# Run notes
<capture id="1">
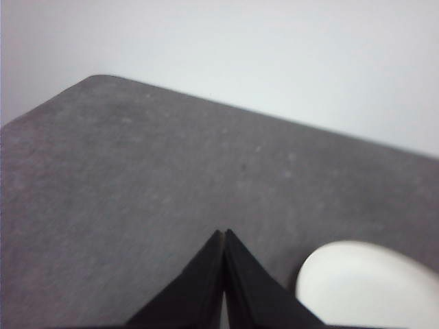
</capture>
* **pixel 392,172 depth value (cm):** 63.3
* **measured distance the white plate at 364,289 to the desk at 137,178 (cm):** 29.2
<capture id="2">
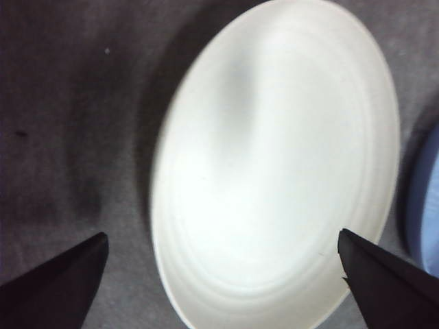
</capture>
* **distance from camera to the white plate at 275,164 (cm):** 19.6
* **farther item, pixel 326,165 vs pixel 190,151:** pixel 326,165
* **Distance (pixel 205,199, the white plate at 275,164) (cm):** 5.4
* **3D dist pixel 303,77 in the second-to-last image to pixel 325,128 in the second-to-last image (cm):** 13.7
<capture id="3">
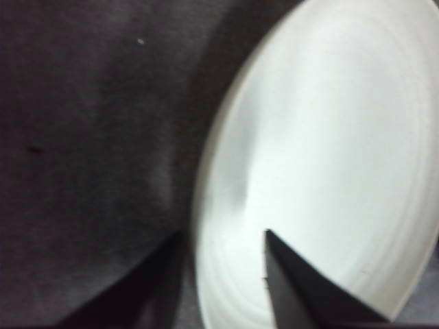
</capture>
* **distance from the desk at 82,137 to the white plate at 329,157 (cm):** 11.7
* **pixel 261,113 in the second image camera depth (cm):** 18.4
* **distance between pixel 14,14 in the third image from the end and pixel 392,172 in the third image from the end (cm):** 84.1
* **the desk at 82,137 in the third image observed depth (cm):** 10.0
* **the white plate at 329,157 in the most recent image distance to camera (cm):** 16.2
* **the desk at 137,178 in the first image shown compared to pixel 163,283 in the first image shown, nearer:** pixel 163,283 in the first image shown
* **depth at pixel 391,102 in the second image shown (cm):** 23.4
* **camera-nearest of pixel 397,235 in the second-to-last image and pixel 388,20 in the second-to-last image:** pixel 388,20 in the second-to-last image
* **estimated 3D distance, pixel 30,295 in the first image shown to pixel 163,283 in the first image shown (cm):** 10.2
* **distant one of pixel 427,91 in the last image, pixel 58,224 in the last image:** pixel 427,91 in the last image
